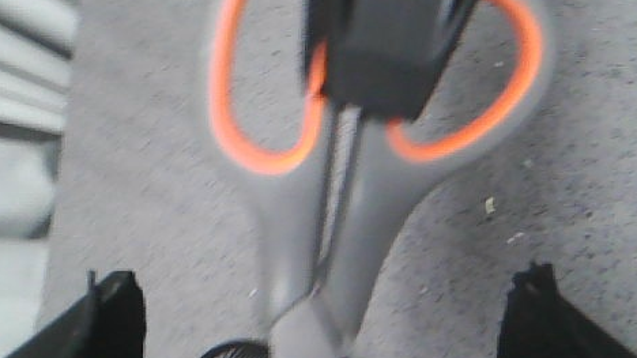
The gripper tips — how far from the scissors?
[1] 1.5in
[2] 1.0in
[3] 3.2in
[4] 2.2in
1
